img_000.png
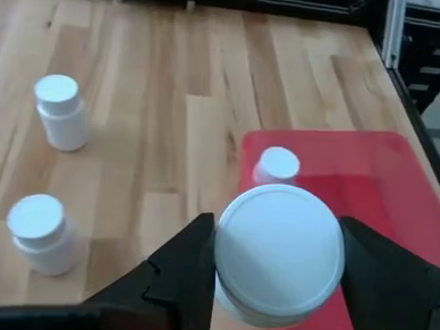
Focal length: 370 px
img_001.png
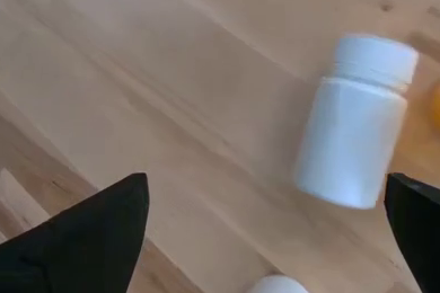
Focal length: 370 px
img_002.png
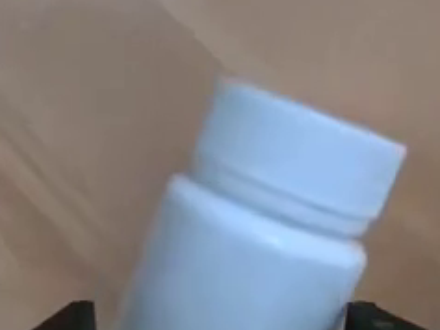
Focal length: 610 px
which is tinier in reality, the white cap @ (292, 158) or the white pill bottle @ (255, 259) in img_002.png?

white cap

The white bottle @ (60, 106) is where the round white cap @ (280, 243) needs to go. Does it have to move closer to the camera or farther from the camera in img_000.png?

farther

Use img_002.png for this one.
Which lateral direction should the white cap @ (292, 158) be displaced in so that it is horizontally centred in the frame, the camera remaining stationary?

left

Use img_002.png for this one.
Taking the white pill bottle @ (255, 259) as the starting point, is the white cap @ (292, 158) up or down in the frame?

up

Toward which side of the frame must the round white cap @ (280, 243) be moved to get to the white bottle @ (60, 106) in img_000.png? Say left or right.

left

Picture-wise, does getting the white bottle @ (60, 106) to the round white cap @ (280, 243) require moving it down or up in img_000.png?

down

